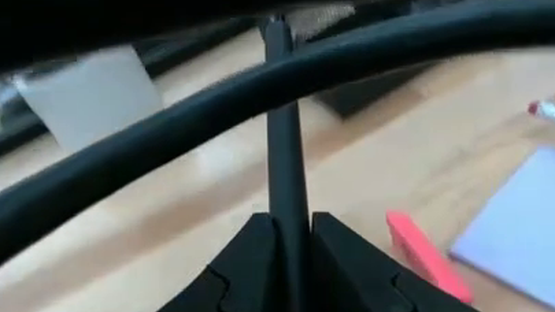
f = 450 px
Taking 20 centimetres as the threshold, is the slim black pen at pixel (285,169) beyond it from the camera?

no

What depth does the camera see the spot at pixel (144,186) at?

I'd estimate 31.3 centimetres.

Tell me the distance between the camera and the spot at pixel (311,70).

The spot at pixel (311,70) sits about 6.2 centimetres away.

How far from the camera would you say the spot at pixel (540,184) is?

Looks like 20.2 centimetres.

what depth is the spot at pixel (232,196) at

It's roughly 27.1 centimetres from the lens.

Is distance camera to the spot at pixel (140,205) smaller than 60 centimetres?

yes

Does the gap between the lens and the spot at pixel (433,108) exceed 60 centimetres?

no

